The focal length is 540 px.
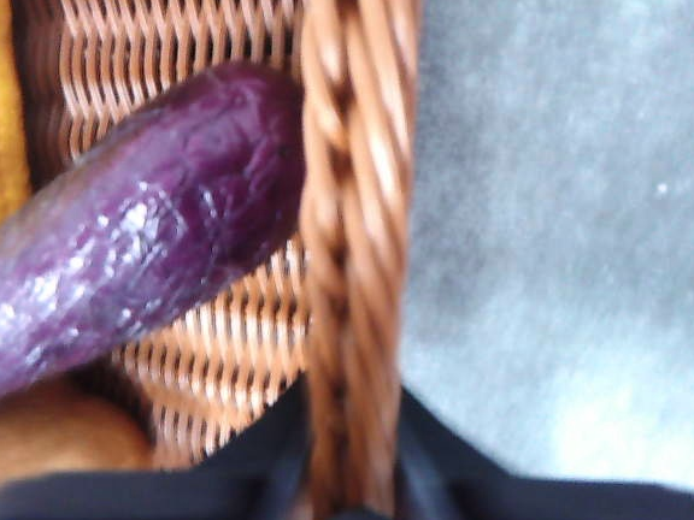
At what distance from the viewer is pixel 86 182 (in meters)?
0.109

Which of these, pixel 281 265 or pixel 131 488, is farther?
pixel 281 265

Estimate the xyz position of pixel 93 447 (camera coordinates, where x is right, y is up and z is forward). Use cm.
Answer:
(-7.9, -5.8, 17.0)

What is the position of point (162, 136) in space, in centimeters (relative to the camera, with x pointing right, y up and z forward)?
(-3.5, 2.3, 10.3)

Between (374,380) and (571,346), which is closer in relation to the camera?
(374,380)

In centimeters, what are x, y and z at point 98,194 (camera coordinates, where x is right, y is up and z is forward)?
(-4.8, 1.3, 10.6)

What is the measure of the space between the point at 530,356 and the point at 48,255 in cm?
10.8

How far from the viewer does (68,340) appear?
0.373 ft

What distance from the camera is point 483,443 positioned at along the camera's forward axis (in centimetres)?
13.9

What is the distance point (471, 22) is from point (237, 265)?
71 millimetres

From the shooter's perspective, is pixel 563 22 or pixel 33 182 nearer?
pixel 563 22

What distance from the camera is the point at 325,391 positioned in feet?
0.289

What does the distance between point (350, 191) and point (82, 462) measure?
138 millimetres

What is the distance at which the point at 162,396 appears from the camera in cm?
17.7

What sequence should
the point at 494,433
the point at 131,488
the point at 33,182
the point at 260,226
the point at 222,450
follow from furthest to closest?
the point at 33,182, the point at 494,433, the point at 260,226, the point at 222,450, the point at 131,488

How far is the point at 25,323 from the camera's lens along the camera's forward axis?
113 mm

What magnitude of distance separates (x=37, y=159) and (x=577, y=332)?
0.536 feet

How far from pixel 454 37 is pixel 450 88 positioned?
0.010 m

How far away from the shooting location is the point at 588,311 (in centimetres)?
12.1

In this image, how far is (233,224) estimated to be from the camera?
10.5 cm

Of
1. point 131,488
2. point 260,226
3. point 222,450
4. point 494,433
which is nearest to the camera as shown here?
point 131,488

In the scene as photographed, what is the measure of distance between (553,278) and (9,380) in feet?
0.408

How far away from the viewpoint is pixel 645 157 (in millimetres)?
110
